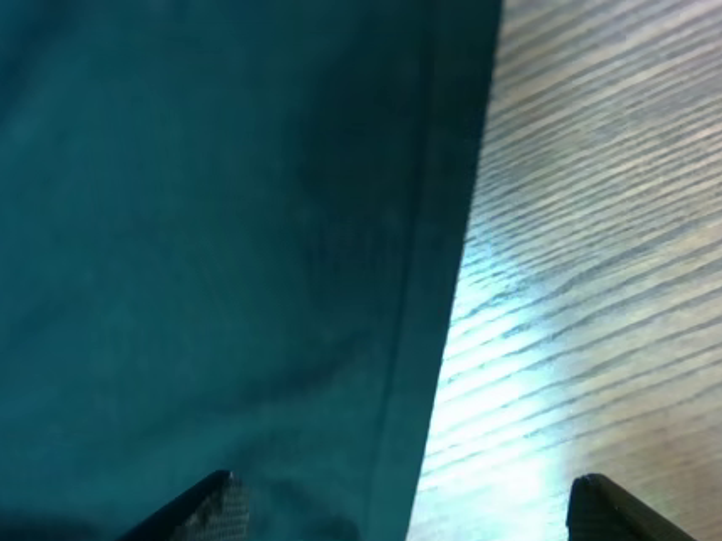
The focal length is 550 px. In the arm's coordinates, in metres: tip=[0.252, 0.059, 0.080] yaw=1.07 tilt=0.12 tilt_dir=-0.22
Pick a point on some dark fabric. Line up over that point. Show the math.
Dark fabric: at (172, 171)
Where the gripper would land: (397, 264)
Error right in the image ~ -0.064 m
Error up in the image ~ 0.030 m
Image right, in the arm's axes = (cos(yaw), sin(yaw)) = (cos(1.07), sin(1.07)) = (0.480, 0.877)
Image up, in the arm's axes = (-sin(yaw), cos(yaw)) = (-0.877, 0.480)
Move = error right * image right + error up * image up = -0.064 * (0.480, 0.877) + 0.030 * (-0.877, 0.480) = (-0.057, -0.042) m
New position = tip + move = (0.252, 0.059) + (-0.057, -0.042) = (0.195, 0.017) m
Distance to move = sqrt((-0.057)**2 + (-0.042)**2) = 0.071 m
Lined up to begin with (within 0.02 m)? 0.071 >= 0.02, so no
